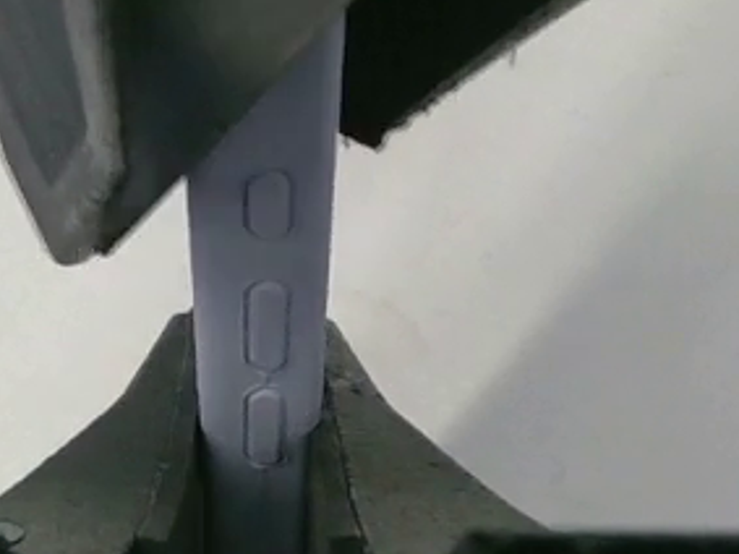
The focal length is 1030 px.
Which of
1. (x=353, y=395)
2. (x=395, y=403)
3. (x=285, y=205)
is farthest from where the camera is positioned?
(x=395, y=403)

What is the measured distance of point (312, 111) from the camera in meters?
0.084

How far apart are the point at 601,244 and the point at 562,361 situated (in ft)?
0.108

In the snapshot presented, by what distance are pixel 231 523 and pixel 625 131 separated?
0.205m

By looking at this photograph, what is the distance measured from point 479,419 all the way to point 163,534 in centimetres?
20.7

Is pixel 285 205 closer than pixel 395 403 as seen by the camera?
Yes

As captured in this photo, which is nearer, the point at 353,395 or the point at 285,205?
the point at 285,205

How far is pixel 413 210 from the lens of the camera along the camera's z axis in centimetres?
31.0

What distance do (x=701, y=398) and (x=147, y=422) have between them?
0.180m

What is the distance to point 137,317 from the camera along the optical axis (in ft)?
1.155

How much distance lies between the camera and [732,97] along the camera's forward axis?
27.2 centimetres

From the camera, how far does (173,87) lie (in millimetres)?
61

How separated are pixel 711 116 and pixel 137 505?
228mm

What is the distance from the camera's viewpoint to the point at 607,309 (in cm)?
26.9

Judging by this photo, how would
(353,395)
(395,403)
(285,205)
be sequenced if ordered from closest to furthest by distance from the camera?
(285,205) < (353,395) < (395,403)

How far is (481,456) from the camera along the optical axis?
0.273 m

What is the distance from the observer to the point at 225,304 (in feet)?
0.307

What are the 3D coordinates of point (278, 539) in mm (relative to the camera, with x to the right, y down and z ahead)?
(-10, 28, 111)

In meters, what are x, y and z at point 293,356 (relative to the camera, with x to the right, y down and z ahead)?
(-0.007, 0.007, 0.098)

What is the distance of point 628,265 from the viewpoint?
10.66 inches

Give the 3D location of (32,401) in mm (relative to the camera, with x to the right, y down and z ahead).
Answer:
(-122, 45, 363)

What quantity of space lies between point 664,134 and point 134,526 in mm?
230
